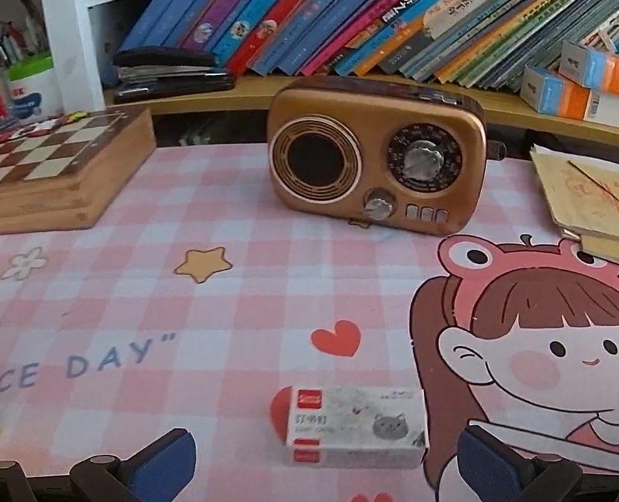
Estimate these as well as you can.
What is the true 3D distance from the spot at (229, 129) to the spot at (557, 200)?
Answer:
about 12 inches
The spot at (294, 289) is it farther from camera than the spot at (379, 66)? (Y/N)
Answer:
N
Which has the larger depth value, the spot at (38, 102) or the spot at (477, 408)?
Answer:
the spot at (38, 102)
How far away does the spot at (229, 129) sit from the point where this was shot?
Answer:
about 18 inches
quick check: the spot at (557, 200) or the spot at (613, 428) closer to cam?
Answer:
the spot at (613, 428)
Measure how far the spot at (38, 102) and the spot at (477, 408) are from each other.
Answer:
about 22 inches
how far apart the spot at (379, 66) and the spot at (613, 428)
Answer:
about 17 inches
